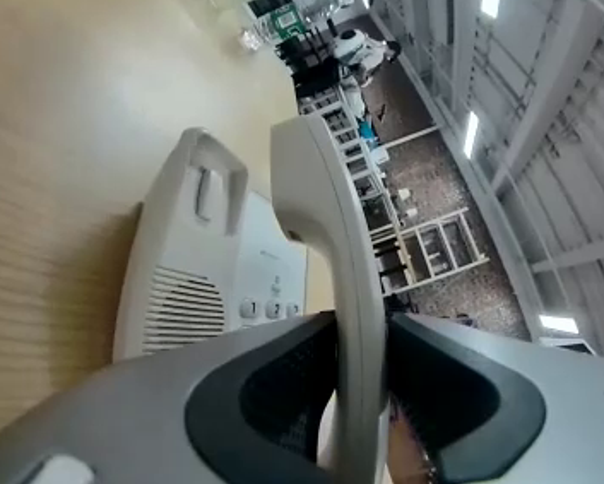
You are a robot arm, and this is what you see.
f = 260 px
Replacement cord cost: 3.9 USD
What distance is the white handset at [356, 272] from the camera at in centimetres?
10.3
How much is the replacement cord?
3.9 USD
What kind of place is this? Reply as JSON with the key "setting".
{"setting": "large indoor workshop-like room"}
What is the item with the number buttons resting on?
a wooden table
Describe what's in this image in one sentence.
A gripper with dark pads holds a white phone handset next to its base on a wooden table, with a large workshop-like room in the background.
